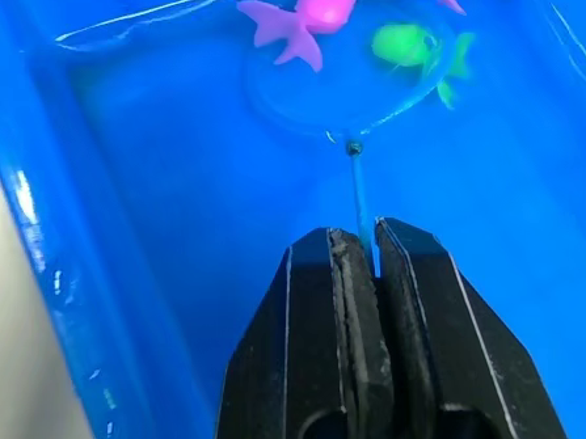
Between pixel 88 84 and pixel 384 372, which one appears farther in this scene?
pixel 88 84

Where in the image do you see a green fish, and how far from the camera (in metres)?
(416, 45), 0.176 metres

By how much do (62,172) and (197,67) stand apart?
9.0cm

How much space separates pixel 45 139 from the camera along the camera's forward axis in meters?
0.093

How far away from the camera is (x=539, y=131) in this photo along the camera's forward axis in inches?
7.14

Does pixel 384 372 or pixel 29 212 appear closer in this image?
pixel 384 372

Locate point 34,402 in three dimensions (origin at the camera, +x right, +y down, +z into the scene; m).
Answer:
(-0.071, 0.051, 0.147)

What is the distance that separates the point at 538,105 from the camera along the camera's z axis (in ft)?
0.605

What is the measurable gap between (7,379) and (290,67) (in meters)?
0.127

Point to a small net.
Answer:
(358, 185)

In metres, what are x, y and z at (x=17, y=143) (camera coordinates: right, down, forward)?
(-0.048, -0.013, 0.090)

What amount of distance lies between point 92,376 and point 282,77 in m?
0.120

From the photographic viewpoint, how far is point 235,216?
0.158 metres

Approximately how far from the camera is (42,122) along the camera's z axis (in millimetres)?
94

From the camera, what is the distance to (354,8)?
182mm

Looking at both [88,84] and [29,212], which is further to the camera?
[88,84]

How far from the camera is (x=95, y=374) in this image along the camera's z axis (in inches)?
3.19

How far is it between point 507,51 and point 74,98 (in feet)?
0.514

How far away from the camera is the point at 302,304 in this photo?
6.8cm
